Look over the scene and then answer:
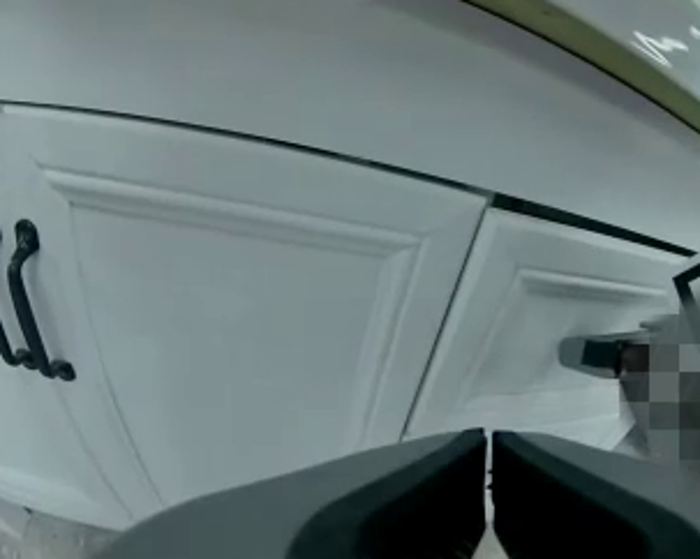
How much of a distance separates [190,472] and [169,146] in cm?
29.8

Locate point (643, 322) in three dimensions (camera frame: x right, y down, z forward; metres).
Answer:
(0.269, 0.046, 0.249)

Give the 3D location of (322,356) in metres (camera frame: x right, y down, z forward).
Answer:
(-0.020, 0.054, 0.253)

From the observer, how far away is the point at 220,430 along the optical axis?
296mm

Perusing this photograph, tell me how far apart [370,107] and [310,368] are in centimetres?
17.9

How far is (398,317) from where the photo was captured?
236mm

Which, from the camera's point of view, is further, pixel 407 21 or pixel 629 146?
pixel 629 146

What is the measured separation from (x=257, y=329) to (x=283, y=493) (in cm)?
16.6

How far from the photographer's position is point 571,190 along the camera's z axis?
0.608ft

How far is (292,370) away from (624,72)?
29.0 centimetres

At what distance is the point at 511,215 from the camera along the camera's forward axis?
0.639 feet

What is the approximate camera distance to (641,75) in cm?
12.5

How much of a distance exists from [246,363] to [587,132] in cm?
27.3

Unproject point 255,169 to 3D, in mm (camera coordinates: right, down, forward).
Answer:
(-50, -55, 184)

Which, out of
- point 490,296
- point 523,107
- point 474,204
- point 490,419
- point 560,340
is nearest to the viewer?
point 523,107

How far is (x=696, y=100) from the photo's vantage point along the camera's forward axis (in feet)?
0.380

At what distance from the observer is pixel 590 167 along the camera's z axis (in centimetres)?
17.6

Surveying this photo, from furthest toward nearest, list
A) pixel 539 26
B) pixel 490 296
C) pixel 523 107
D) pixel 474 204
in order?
pixel 490 296, pixel 474 204, pixel 523 107, pixel 539 26

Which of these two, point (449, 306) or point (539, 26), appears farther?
point (449, 306)

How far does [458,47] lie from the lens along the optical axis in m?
0.146

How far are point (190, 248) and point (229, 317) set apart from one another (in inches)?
2.00

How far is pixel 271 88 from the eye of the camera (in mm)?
162

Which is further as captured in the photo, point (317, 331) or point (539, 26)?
point (317, 331)
